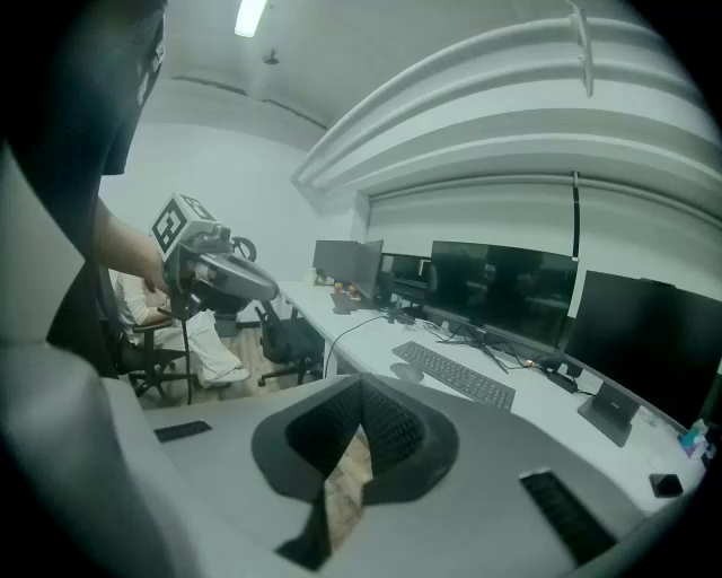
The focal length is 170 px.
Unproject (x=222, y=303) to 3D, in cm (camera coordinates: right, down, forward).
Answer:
(-21.4, 2.2, 21.7)

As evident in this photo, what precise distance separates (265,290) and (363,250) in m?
1.076

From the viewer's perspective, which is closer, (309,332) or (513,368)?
(513,368)

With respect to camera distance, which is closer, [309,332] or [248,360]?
[309,332]

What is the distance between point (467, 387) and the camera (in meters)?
0.407

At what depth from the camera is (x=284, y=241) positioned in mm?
2096

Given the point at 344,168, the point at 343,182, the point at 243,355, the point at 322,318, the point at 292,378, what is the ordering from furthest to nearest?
1. the point at 343,182
2. the point at 344,168
3. the point at 243,355
4. the point at 292,378
5. the point at 322,318

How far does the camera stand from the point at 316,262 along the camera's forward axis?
1.784m

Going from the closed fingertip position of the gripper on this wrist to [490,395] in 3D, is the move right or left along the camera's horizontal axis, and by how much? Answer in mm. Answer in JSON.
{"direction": "right", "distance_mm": 366}

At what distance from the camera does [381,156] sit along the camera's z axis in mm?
1286

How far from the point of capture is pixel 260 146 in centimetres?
160.8

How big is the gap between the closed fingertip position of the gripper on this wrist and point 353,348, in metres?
0.533

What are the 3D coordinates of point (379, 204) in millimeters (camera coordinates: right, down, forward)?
(185, -911, 1732)

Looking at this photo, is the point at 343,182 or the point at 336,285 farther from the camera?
the point at 343,182

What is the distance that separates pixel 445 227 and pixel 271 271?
2.032 m

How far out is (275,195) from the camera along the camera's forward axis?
1.904 metres

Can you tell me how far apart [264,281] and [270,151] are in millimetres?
2584

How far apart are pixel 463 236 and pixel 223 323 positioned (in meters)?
2.521

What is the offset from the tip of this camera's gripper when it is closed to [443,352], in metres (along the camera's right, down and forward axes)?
(0.345, 0.213, 0.539)

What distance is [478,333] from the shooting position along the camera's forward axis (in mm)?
724

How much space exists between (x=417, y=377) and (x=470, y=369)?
20.9 cm

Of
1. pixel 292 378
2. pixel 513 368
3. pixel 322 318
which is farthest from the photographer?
pixel 292 378

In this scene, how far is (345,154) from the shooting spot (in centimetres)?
134.0

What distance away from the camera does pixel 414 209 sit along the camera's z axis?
139.6cm

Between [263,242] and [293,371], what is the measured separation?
1.595 meters

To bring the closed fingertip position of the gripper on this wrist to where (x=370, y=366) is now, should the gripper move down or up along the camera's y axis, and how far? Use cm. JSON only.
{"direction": "down", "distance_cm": 19.3}

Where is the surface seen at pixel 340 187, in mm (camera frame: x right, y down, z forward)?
(-285, -1283, 1970)
